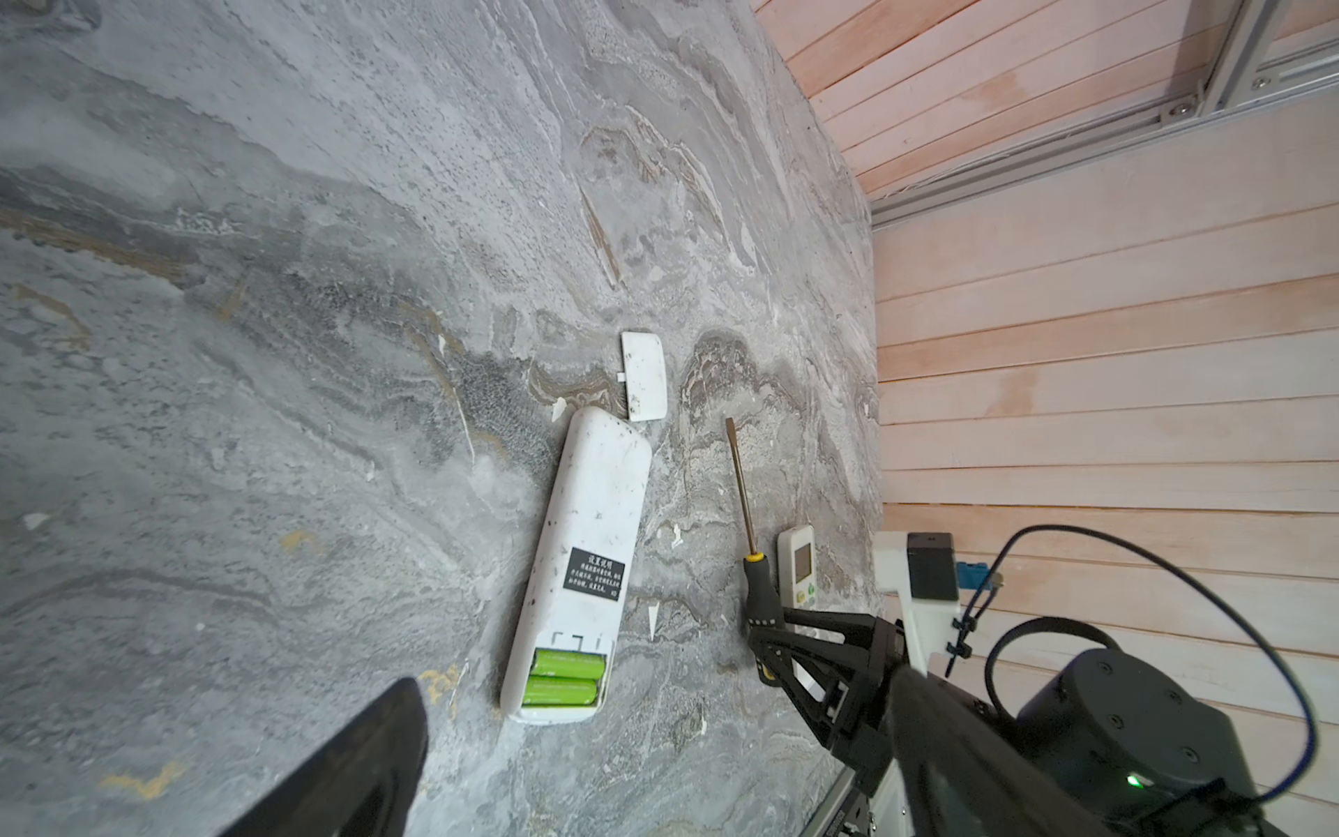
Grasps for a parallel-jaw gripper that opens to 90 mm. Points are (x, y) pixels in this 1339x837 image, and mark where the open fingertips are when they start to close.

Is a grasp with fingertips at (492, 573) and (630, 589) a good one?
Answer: Yes

